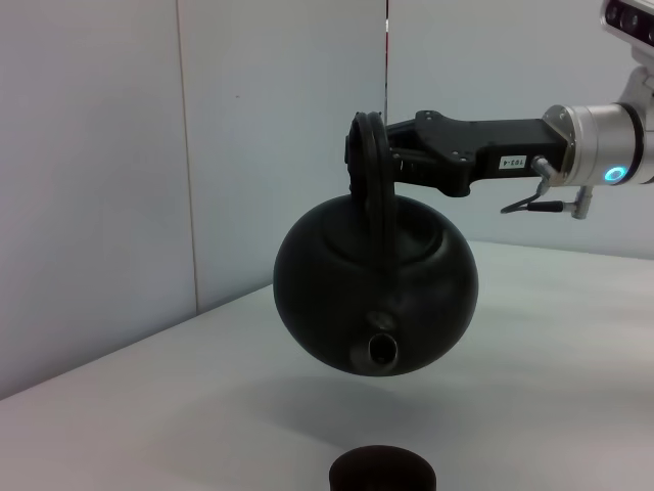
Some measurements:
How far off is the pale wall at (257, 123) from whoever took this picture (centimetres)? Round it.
Roughly 68 cm.
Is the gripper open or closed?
The gripper is closed around the handle of the black kettle.
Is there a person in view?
No, nobody is visible.
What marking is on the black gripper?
It has a small white label with dark printed characters on it.
